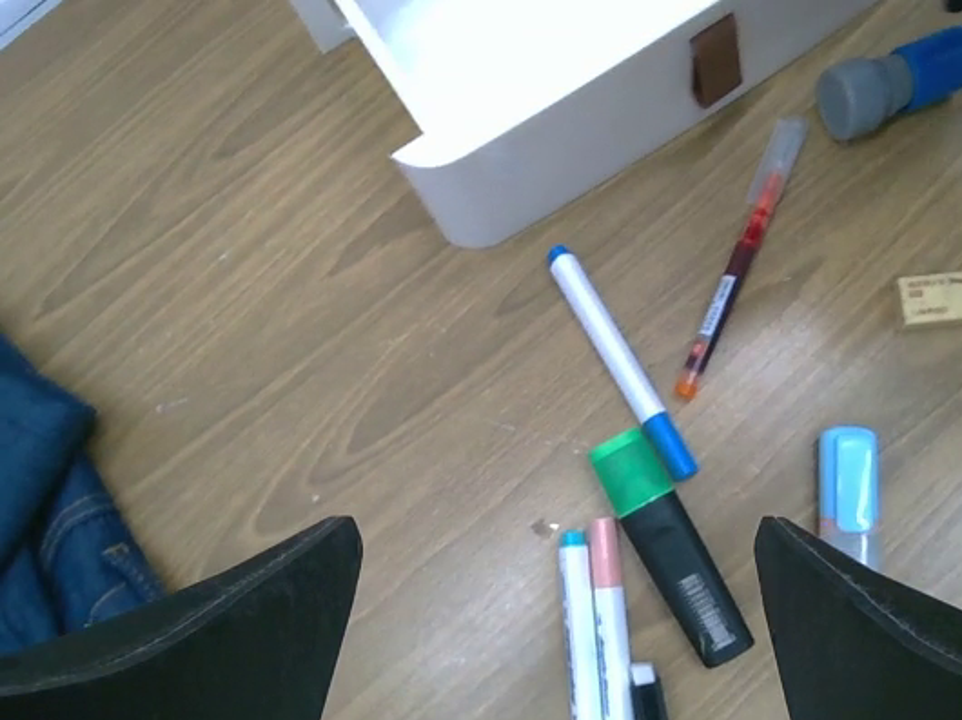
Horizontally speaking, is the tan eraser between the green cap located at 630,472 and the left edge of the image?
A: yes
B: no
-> B
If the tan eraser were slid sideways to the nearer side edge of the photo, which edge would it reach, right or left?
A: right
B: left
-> A
